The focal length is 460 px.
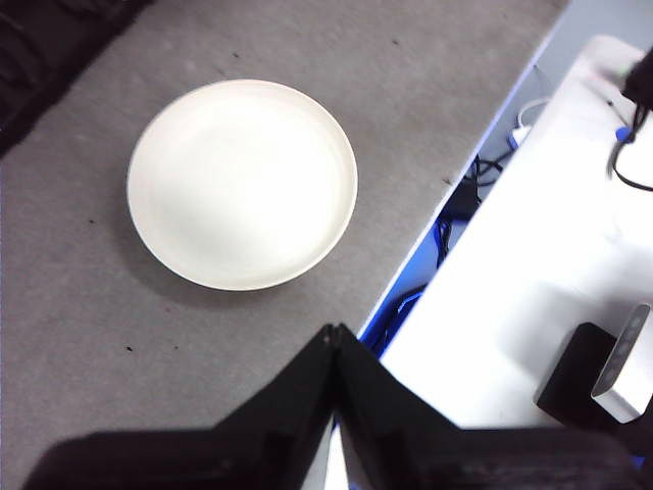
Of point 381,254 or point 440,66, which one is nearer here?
point 381,254

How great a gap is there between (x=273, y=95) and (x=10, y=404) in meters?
0.344

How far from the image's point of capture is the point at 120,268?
407 millimetres

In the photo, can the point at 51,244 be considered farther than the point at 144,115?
No

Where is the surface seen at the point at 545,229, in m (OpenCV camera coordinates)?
(0.192, -0.015, 0.424)

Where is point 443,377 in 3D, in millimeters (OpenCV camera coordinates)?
(90, 108, 383)

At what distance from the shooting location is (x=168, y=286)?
403 millimetres

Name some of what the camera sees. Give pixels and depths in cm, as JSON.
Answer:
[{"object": "yellow plate", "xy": [242, 182], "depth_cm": 42.4}, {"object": "white bench", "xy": [550, 264], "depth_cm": 41.4}]

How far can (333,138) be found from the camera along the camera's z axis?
427 millimetres

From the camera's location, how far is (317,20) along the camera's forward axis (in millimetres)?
486

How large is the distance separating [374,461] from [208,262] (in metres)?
0.342

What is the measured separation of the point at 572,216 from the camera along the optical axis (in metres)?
0.429

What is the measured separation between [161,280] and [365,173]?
8.21 inches

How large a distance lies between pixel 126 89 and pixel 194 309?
234mm

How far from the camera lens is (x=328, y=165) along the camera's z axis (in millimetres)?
427

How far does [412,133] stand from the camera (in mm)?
452

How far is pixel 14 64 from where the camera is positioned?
0.438 meters

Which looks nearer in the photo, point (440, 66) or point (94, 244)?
point (94, 244)
